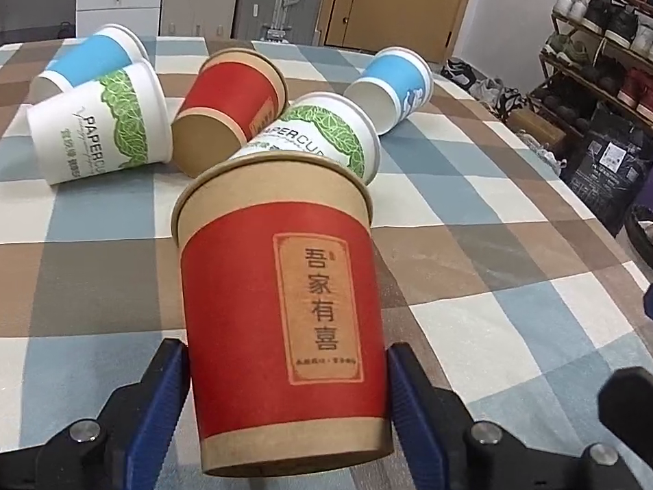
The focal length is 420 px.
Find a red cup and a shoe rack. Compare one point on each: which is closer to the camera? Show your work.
Red cup: pixel (270, 231), depth ≈ 12.1 cm
Shoe rack: pixel (549, 61), depth ≈ 156.2 cm
Depths: 12.1 < 156.2
Closer: red cup
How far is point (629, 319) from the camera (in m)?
0.273
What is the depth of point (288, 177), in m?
0.130
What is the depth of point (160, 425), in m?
0.089
